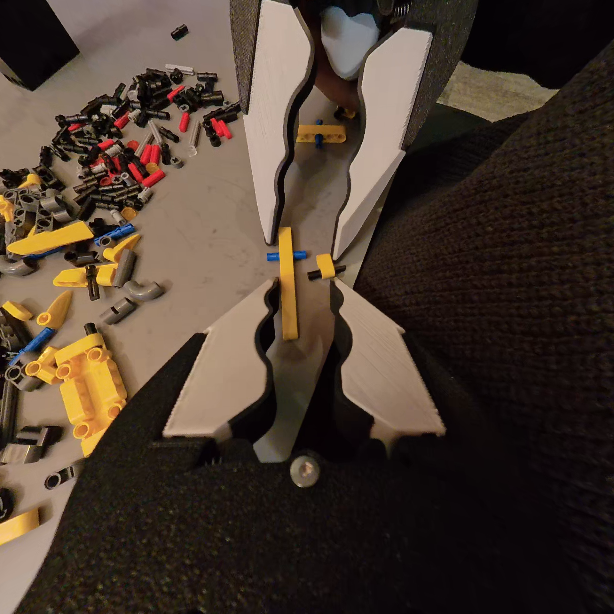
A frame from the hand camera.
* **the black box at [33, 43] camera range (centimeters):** 19.6
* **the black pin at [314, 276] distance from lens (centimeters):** 15.5
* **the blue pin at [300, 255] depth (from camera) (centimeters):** 15.8
